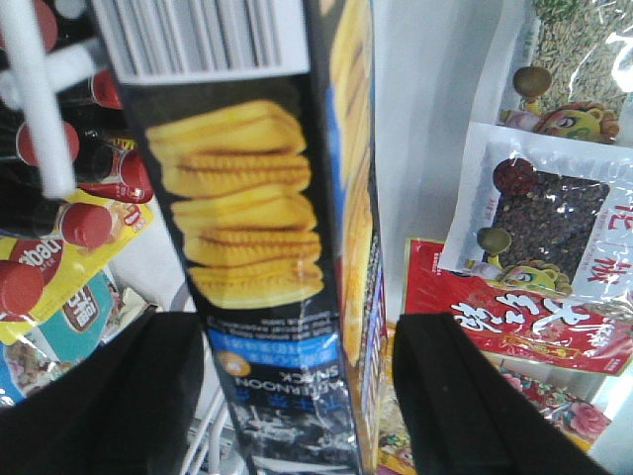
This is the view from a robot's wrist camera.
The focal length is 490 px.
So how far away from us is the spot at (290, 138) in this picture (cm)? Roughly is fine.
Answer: around 7 centimetres
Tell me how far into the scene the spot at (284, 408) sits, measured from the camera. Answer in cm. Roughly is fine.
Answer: around 10 centimetres
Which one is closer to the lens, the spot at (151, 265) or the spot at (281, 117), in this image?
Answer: the spot at (281, 117)
